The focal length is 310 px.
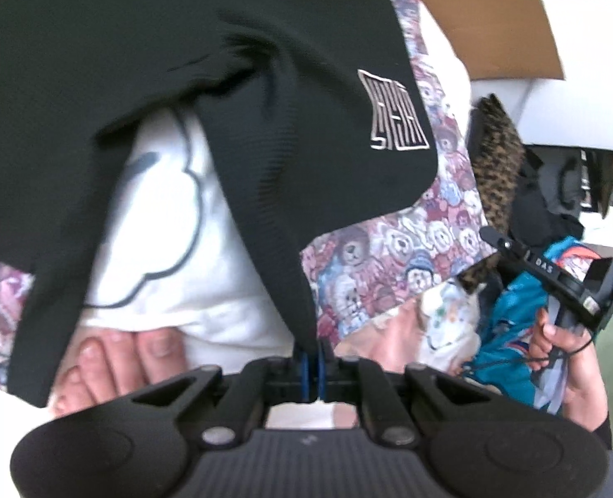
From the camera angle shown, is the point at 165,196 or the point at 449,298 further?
the point at 449,298

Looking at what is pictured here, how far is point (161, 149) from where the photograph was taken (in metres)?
0.129

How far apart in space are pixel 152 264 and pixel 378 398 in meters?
0.111

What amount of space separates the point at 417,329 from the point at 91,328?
1.213ft

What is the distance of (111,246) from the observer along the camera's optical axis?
11.8cm

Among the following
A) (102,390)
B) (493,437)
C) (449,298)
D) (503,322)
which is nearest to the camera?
(493,437)

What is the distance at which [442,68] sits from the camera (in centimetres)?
34.0

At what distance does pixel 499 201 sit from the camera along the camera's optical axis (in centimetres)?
41.7

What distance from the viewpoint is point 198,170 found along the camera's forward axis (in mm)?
136

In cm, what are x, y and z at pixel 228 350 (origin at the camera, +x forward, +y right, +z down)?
(16.3, -4.5, 5.7)

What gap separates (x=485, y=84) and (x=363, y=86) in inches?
17.75

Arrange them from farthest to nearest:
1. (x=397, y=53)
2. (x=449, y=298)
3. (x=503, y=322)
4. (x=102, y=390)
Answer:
(x=503, y=322), (x=449, y=298), (x=397, y=53), (x=102, y=390)

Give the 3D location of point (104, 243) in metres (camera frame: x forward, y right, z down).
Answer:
(0.116, -0.091, -0.004)

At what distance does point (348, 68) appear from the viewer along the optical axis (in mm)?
210

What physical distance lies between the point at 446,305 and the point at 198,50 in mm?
428

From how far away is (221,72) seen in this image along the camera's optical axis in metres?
0.134

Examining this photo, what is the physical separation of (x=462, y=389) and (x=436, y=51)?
429mm

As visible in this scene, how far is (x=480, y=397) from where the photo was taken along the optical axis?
7.0 centimetres

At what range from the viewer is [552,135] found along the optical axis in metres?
0.465

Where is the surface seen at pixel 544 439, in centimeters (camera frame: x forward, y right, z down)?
(4.4, 5.5, 4.3)

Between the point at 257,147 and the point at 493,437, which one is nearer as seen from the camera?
the point at 493,437

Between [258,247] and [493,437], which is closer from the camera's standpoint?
[493,437]

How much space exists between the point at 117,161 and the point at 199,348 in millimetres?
104
